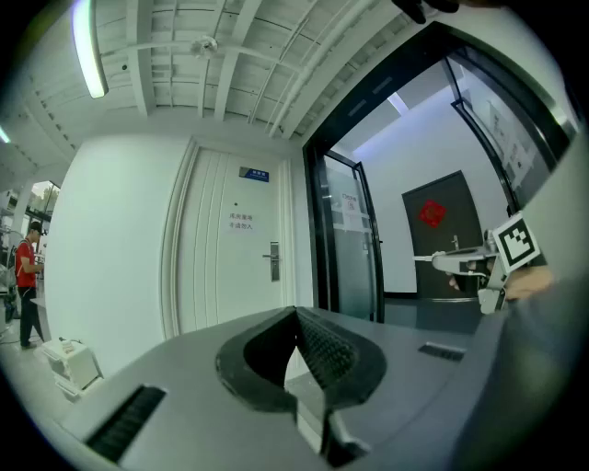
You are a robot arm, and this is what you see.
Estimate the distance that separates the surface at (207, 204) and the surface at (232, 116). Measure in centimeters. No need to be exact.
Roughly 138 centimeters
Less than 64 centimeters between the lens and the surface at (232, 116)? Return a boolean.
False
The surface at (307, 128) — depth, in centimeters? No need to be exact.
Roughly 183 centimeters
